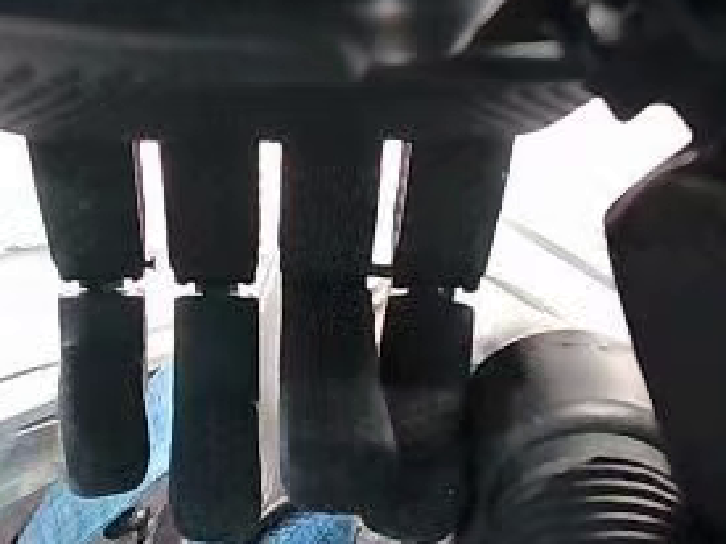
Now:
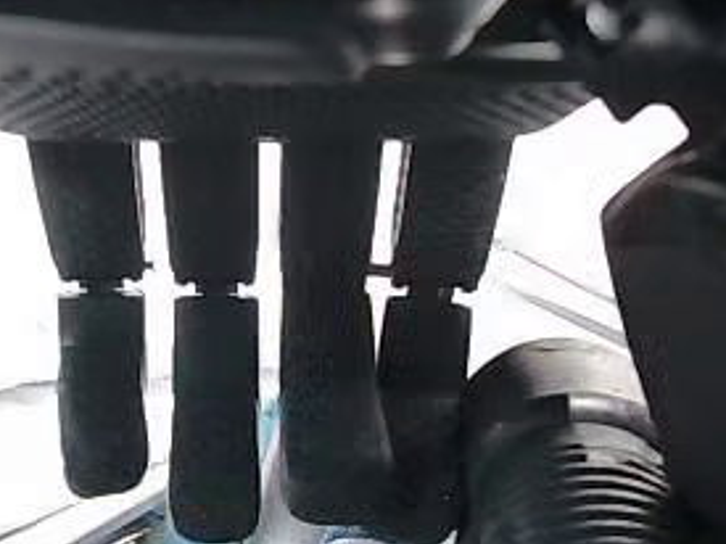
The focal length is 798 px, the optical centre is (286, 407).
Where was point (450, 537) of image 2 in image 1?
on the gripper
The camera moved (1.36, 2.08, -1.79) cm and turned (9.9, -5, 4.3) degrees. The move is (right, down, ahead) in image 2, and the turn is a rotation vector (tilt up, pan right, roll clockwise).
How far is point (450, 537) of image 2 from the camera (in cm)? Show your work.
In image 1: it moves with the camera, so can't triangulate
Estimated depth ≈ 10.3 cm
